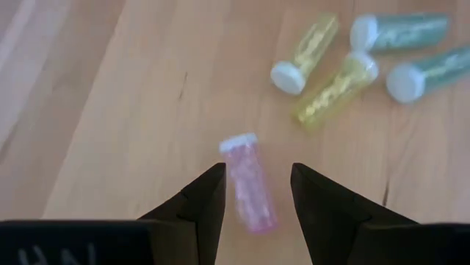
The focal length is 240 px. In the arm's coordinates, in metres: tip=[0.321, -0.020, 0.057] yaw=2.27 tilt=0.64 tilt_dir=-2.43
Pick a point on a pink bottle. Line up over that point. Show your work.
Pink bottle: at (250, 183)
Going straight down, the gripper lands at: (253, 186)
Error right in the image ≈ -0.002 m
Error up in the image ≈ 0.001 m
Image right, in the arm's axes = (cos(yaw), sin(yaw)) = (cos(2.27), sin(2.27)) = (-0.644, 0.765)
Image up, in the arm's axes = (-sin(yaw), cos(yaw)) = (-0.765, -0.644)
Move = error right × image right + error up × image up = -0.002 × (-0.644, 0.765) + 0.001 × (-0.765, -0.644) = (0.001, -0.002) m
New position = tip + move = (0.321, -0.020) + (0.001, -0.002) = (0.322, -0.022) m
Length of the move = √(0.001² + (-0.002)²) = 0.002 m
Lined up before the move (within 0.02 m)? 0.002 < 0.02, so yes
